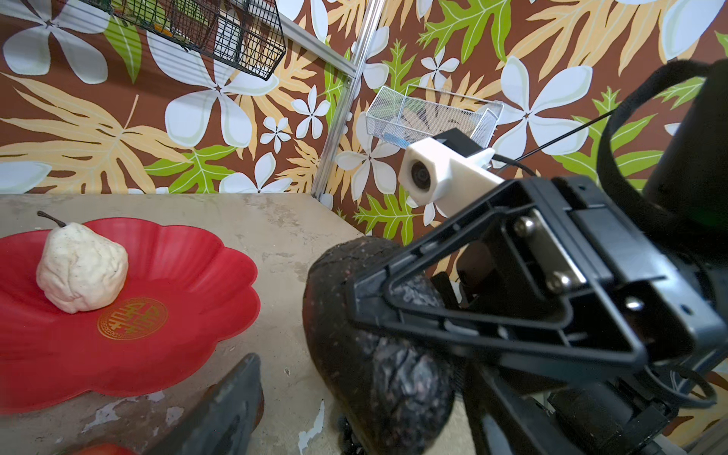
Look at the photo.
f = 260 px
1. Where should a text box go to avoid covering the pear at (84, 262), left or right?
right
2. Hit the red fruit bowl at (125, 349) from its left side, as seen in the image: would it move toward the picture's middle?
yes
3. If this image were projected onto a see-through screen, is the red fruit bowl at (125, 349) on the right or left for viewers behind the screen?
right
